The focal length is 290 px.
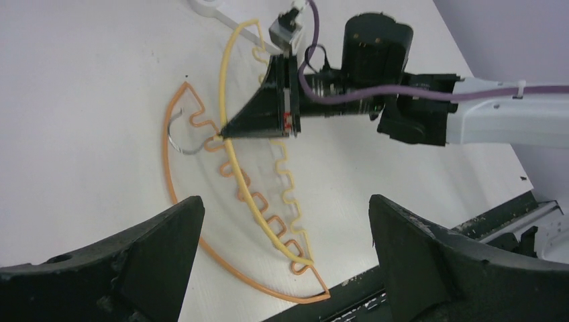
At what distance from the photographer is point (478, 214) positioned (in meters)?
0.618

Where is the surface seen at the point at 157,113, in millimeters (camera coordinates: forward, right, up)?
(454, -207, 76)

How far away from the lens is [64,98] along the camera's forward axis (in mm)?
417

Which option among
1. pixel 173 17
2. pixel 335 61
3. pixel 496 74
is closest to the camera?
pixel 173 17

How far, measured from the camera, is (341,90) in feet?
1.145

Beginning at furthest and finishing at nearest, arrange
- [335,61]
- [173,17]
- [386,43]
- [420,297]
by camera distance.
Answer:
[335,61] > [173,17] > [386,43] > [420,297]

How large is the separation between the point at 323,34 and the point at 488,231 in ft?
1.816

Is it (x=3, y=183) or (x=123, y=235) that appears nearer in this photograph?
(x=123, y=235)

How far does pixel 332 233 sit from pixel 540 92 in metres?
0.330

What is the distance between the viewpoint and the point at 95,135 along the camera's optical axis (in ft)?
1.362

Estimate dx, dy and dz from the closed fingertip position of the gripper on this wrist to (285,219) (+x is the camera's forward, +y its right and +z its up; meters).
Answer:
(0.321, -0.004, -0.075)

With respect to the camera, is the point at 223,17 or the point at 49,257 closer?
the point at 49,257

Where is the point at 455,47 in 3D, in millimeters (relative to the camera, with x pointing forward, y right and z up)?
(785, 456, 311)

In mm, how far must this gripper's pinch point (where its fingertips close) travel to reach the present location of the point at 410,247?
68

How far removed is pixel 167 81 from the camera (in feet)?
1.565

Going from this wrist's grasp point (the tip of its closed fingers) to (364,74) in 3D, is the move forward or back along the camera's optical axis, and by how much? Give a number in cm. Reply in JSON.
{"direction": "forward", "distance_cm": 16.7}

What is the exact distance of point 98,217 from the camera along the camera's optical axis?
38.5cm

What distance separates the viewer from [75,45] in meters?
0.445

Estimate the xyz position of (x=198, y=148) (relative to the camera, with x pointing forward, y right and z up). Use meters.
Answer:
(0.456, -0.143, 0.021)

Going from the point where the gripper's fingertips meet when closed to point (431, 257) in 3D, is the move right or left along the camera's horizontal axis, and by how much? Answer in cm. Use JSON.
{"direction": "right", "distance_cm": 4.3}

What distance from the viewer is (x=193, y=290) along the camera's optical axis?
395 millimetres

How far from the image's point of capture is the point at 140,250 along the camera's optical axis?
3.35 inches

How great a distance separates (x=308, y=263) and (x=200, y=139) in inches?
10.30

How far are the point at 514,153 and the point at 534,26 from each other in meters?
0.301

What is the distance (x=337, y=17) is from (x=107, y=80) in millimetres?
496

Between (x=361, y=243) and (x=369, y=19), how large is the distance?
35.8 centimetres

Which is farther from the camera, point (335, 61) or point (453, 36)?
point (453, 36)
